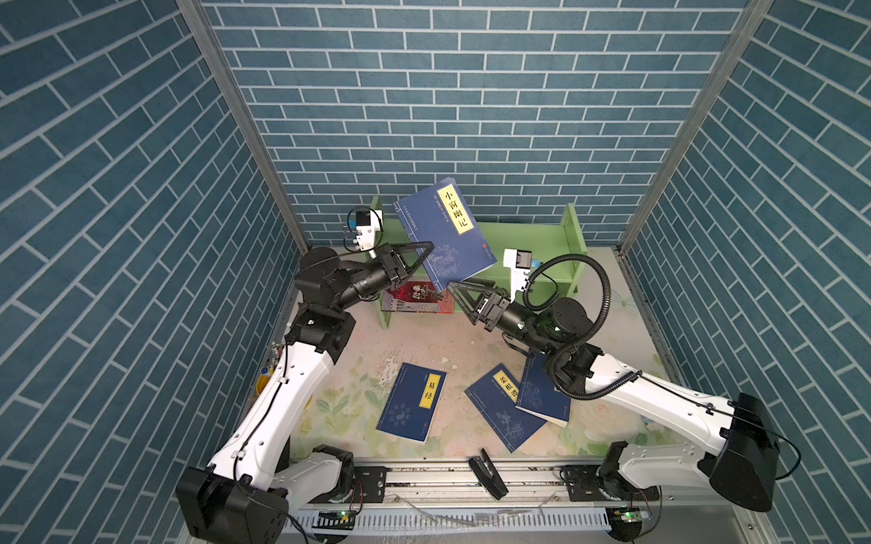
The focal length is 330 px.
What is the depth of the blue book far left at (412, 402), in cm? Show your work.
Edge pixels: (388, 395), (436, 408)
Actual size ≈ 13.4 cm
Size in the image = sqrt((436 - 388)^2 + (408 - 395)^2) = 50 px
Depth = focal length * actual size / size in the image = 330 * 13.4 / 50 = 88.4 cm
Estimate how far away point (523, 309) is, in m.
0.58
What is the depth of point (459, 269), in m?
0.62
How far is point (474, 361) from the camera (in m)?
0.96
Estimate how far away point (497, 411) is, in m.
0.85
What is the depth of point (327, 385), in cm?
91.0
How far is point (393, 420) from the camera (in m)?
0.84
